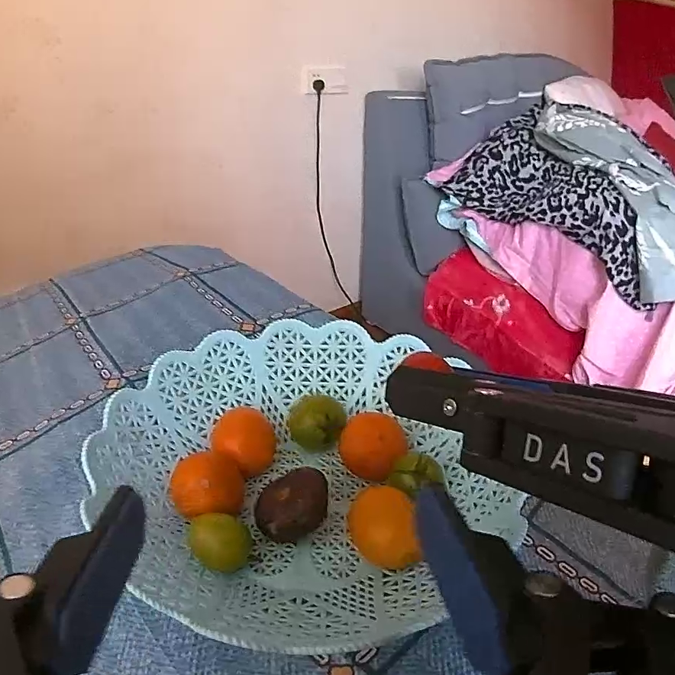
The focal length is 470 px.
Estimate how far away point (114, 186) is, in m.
1.073
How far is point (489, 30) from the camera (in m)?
1.475
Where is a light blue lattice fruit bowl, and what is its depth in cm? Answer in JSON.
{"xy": [308, 596], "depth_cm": 19.9}
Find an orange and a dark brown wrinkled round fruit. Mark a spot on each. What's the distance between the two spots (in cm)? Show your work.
Orange: pixel (244, 434), depth ≈ 25.3 cm
Dark brown wrinkled round fruit: pixel (291, 506), depth ≈ 21.3 cm
Offset in the image plane ≈ 3.7 cm
Depth offset = 25.3 − 21.3 = 4.0 cm
Total distance = √(offset in the image plane² + depth offset²) = √(3.7² + 4.0²) = 5.4 cm
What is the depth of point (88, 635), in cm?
6.9
